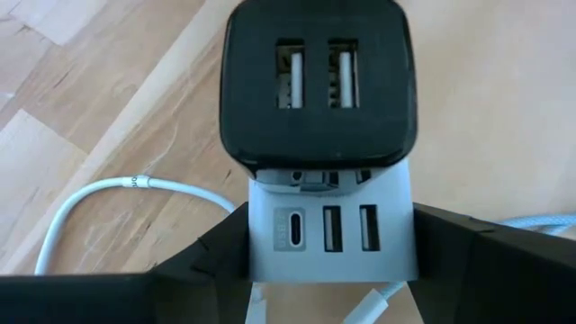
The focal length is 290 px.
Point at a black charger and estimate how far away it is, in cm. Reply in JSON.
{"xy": [317, 85], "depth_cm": 5.6}
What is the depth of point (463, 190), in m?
0.12
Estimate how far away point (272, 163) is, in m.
0.06
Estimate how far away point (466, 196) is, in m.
0.11
